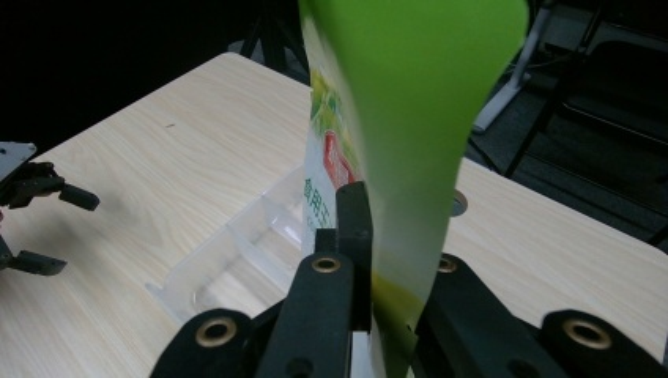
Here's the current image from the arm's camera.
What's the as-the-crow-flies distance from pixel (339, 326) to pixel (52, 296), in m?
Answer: Just about 0.474 m.
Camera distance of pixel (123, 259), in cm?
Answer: It's 41.6 cm away.
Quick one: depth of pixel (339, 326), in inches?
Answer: About 2.2 in.
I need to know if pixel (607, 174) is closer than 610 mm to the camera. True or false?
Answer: False
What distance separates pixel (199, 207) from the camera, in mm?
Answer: 460 mm or so.
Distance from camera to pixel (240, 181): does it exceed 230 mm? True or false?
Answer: True
